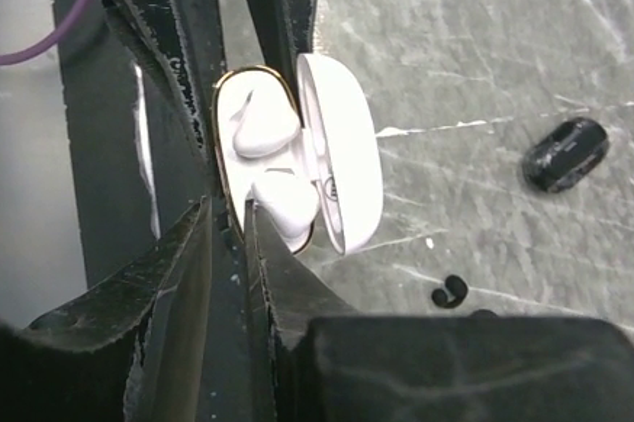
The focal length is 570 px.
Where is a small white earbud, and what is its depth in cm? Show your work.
Position in the image: (269, 125)
Edges: (234, 135), (289, 106)
Size in the image = √((289 - 234)² + (135 - 106)²) = 62 px
Real size ≈ 1.6 cm
Depth = focal length · real size / size in the image = 570 · 1.6 / 62 = 14.7 cm
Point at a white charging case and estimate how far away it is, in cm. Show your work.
Position in the image: (332, 151)
Edges: (223, 173), (377, 144)
Size in the image = √((377 - 223)² + (173 - 144)²) = 157 px
Real size ≈ 4.1 cm
Depth = focal length · real size / size in the image = 570 · 4.1 / 157 = 14.9 cm
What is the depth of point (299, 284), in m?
0.093
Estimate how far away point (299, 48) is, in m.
0.157
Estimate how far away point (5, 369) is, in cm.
4.0
